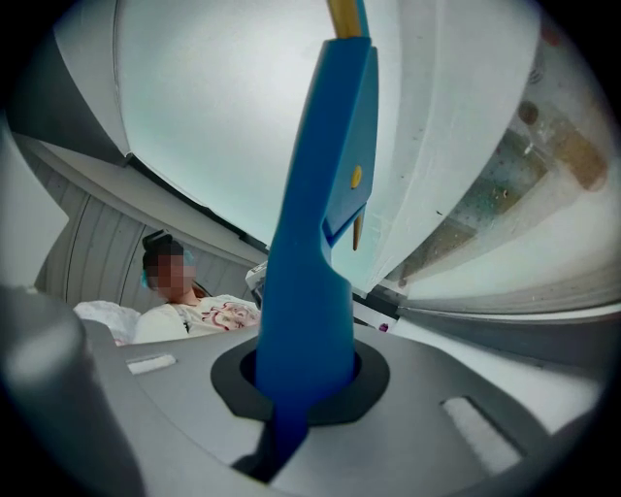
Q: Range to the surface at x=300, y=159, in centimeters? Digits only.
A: 6.2
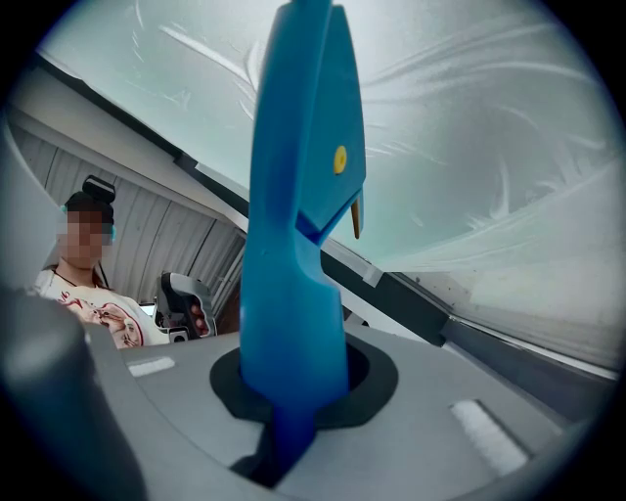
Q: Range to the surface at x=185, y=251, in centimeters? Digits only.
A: 187.6
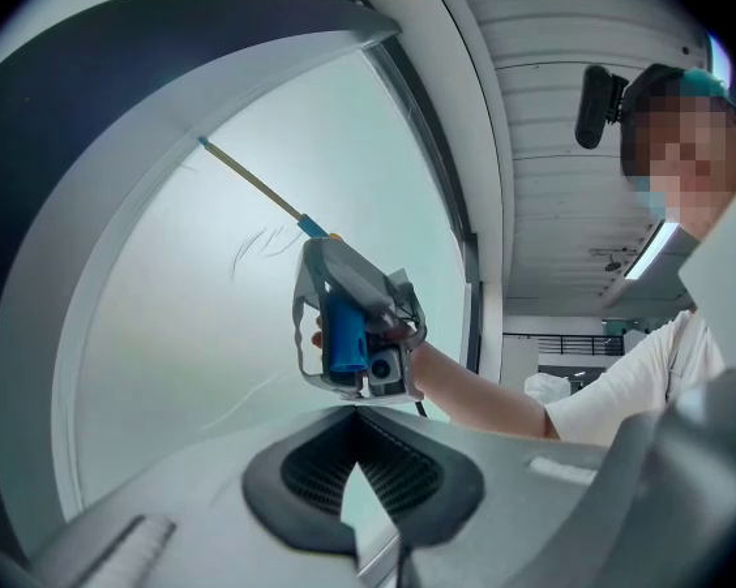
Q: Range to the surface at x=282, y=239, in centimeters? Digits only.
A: 19.8
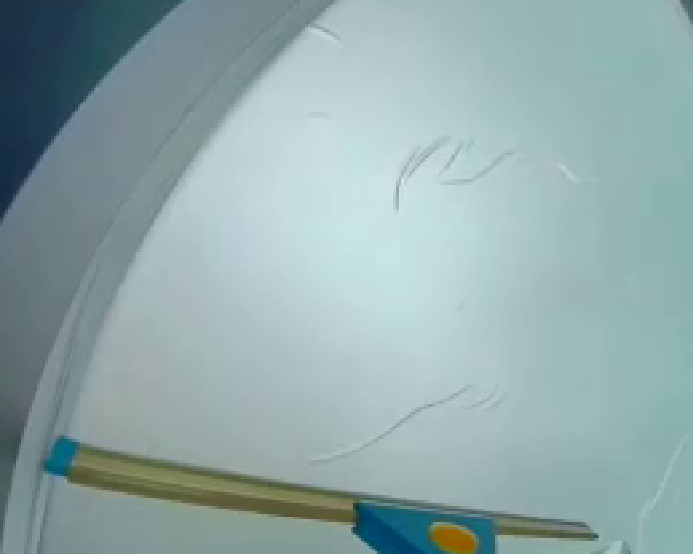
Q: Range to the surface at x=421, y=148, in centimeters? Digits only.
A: 24.8
